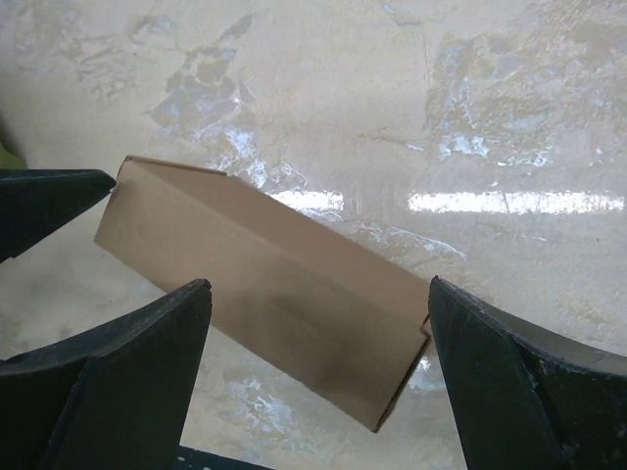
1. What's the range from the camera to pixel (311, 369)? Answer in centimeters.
17.6
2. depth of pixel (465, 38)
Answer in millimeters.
242
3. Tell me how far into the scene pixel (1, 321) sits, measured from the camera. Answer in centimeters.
37.0
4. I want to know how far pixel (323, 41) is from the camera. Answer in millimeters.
274
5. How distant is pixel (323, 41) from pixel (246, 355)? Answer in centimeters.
23.4
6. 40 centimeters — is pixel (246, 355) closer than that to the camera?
yes
